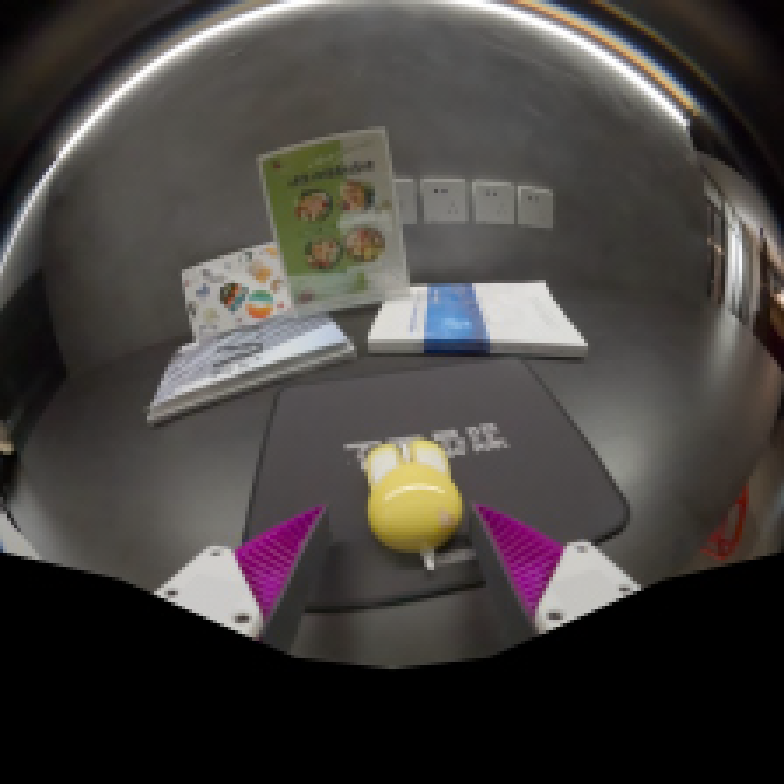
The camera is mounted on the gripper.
What's the distance from my viewpoint to the small yellow mouse near column 414, row 505 in inches? Roughly is fine.
Approximately 7 in.

4 in of clearance, enough for the small yellow mouse near column 414, row 505? (Y/N)
Y.

